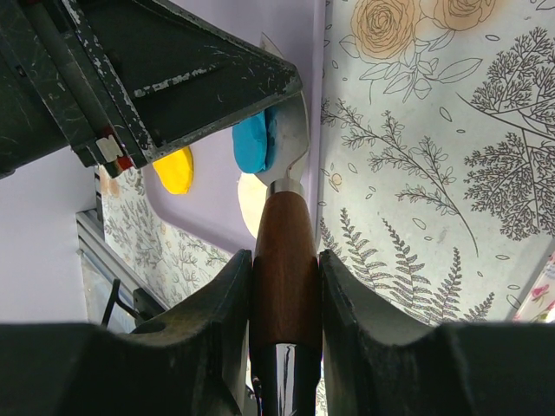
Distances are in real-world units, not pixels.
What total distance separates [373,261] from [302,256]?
0.110m

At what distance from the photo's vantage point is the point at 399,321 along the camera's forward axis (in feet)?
0.253

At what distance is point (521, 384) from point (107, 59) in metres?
0.142

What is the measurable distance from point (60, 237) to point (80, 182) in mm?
100

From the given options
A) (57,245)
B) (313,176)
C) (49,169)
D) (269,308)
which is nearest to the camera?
(269,308)

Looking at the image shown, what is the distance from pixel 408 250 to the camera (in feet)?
0.700

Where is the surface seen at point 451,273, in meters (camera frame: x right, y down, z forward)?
(0.094, 0.035, 0.198)

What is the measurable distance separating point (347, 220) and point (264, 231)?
10.0 centimetres

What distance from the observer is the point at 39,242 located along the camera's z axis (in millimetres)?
601

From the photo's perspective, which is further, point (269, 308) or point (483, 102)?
point (483, 102)

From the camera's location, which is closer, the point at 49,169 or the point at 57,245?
the point at 49,169

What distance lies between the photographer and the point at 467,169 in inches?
7.11

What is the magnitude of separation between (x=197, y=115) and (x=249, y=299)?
8.2 cm

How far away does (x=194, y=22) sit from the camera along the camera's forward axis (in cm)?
15.1

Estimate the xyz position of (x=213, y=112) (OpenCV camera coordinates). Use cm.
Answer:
(-2.7, -4.0, 16.0)

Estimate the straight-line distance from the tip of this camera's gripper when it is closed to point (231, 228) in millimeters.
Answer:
179

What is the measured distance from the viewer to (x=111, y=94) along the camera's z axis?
5.16 inches

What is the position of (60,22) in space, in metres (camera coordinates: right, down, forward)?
(-0.075, -0.064, 0.131)

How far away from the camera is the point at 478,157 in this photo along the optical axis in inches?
6.93

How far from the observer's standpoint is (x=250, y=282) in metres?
0.117

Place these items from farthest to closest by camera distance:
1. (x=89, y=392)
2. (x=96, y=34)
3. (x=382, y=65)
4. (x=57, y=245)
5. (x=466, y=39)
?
(x=57, y=245) → (x=382, y=65) → (x=466, y=39) → (x=96, y=34) → (x=89, y=392)

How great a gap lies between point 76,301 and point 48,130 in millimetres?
635

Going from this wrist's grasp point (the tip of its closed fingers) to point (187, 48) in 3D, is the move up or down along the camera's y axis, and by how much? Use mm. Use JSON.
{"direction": "up", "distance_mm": 85}

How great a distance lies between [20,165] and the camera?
0.546 feet

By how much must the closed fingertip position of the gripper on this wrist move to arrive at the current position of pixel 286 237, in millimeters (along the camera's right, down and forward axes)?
(0, -9, -5)

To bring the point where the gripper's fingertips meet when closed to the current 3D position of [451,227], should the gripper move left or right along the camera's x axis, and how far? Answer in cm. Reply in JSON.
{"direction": "right", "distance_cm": 8.7}

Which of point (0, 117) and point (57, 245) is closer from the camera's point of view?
point (0, 117)
